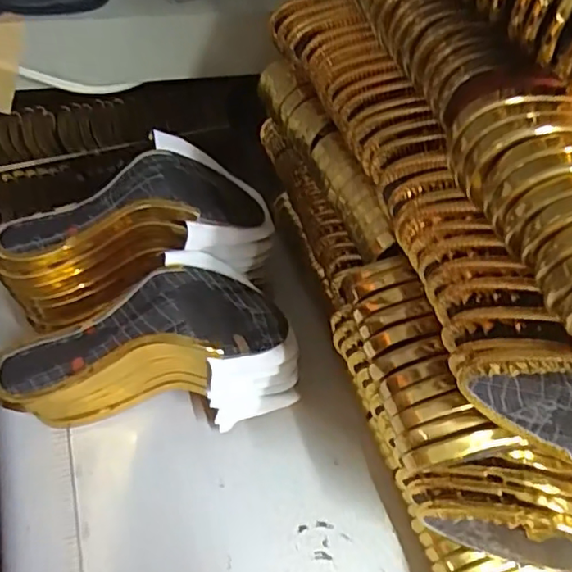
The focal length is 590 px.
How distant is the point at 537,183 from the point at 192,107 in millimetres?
553

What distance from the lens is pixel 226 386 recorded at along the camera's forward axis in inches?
17.99

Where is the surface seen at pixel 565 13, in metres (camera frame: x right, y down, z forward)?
(0.116, -0.113, 0.241)

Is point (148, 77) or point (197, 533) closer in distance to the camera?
point (197, 533)

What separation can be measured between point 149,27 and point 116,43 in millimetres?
31

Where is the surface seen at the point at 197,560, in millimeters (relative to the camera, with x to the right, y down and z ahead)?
(-69, 215, 459)

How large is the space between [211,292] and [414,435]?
0.196 metres

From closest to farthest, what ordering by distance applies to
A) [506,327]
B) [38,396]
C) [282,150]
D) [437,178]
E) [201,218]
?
[506,327]
[437,178]
[38,396]
[201,218]
[282,150]

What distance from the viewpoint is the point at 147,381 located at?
0.503 metres

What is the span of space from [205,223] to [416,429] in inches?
9.32

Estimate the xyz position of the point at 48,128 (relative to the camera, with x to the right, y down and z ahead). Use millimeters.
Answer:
(-283, -188, 705)

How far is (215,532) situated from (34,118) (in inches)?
19.97

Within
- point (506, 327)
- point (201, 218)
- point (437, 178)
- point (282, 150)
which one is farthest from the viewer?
point (282, 150)

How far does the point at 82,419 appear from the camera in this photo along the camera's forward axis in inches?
19.99

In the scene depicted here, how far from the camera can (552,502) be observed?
362mm

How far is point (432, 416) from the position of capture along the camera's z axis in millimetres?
347

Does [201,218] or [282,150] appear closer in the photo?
[201,218]

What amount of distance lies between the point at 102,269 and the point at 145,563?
0.238 metres

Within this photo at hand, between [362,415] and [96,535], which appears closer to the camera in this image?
[96,535]

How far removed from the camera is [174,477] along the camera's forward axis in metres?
0.489

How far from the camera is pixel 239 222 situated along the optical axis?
1.639 ft

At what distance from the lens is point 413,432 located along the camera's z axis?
1.132 ft

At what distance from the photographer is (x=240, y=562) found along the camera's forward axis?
46.0cm
